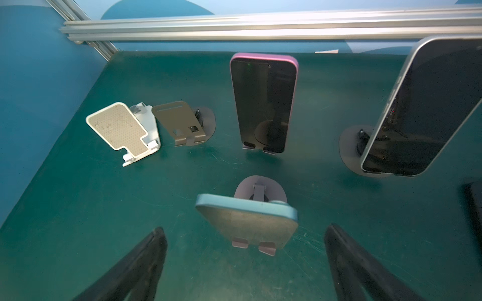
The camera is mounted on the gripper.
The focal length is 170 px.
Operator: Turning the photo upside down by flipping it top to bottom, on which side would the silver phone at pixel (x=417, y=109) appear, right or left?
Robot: right
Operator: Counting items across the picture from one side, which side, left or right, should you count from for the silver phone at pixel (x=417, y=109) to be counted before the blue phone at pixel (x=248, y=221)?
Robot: right
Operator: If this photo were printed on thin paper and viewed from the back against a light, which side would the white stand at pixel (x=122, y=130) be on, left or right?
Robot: right
